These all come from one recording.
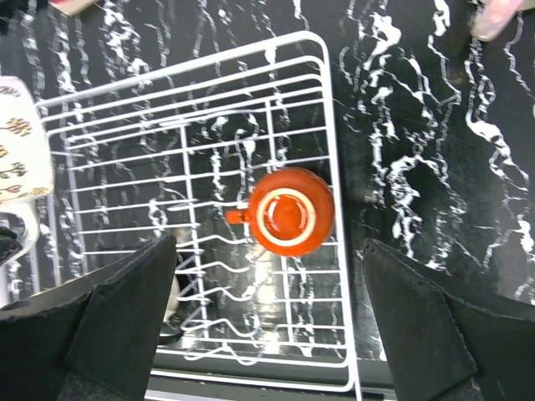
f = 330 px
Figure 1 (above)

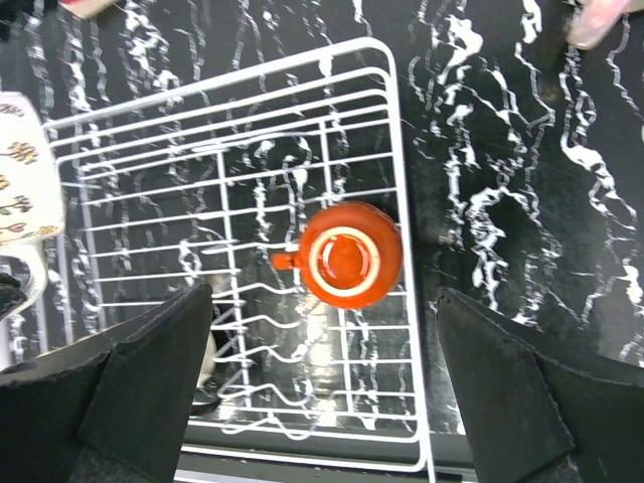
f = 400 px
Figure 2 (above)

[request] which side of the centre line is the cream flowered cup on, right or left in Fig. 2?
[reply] left
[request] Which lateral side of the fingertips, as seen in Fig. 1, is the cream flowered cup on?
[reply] left
